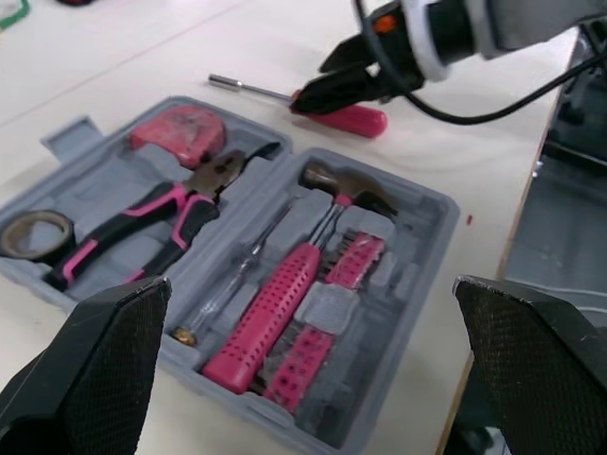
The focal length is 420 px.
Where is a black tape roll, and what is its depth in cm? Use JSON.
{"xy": [8, 244], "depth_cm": 24.5}
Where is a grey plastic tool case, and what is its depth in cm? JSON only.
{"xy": [103, 174], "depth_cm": 29.5}
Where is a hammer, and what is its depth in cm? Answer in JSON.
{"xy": [235, 365], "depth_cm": 20.3}
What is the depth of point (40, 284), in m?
0.22
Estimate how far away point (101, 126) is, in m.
0.34
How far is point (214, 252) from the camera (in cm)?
24.7
